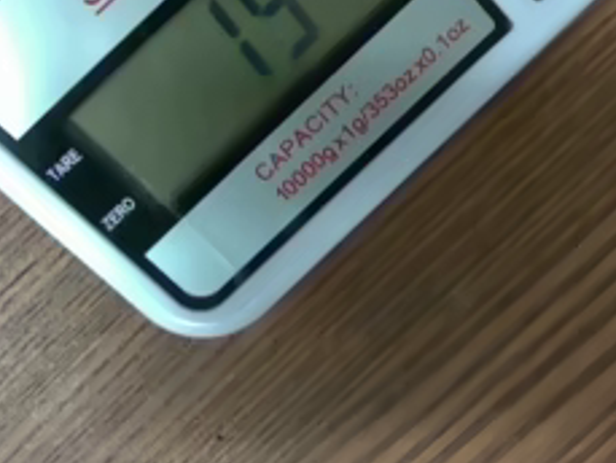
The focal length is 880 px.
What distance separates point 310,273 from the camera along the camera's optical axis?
0.158 metres

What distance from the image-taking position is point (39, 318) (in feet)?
0.520

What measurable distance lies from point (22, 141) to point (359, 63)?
51 mm

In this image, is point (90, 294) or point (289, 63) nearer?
point (289, 63)

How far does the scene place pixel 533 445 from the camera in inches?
6.54

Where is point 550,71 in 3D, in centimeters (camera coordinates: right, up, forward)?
(4.4, 2.9, 15.3)

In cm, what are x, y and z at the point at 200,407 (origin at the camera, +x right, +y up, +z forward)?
(-1.9, -3.2, 16.3)

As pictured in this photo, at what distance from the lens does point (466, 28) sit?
0.440 feet

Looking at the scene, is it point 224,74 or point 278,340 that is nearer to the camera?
point 224,74

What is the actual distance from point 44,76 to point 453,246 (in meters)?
0.074

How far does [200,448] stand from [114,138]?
0.062 meters

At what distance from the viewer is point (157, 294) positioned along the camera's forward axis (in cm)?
14.0

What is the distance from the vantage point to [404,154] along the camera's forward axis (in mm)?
139

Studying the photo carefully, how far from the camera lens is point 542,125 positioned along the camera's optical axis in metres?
0.155

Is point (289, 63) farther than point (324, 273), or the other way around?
point (324, 273)

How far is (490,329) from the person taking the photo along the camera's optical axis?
162 millimetres

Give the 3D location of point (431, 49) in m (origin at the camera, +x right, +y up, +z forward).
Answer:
(0.019, 0.028, 0.135)

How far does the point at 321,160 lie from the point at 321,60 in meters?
0.015

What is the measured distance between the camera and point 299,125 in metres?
0.136

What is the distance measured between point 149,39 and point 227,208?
0.028m

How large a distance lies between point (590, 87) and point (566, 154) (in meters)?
0.013
